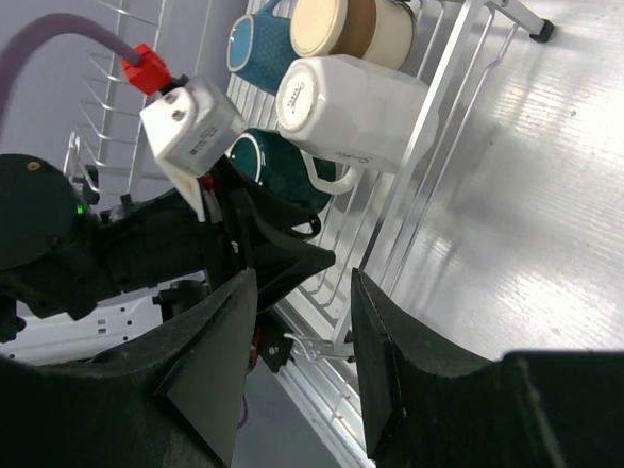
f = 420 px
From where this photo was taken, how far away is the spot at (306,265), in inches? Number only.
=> 12.4
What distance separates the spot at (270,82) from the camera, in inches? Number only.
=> 15.3
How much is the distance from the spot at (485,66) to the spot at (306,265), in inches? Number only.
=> 9.0
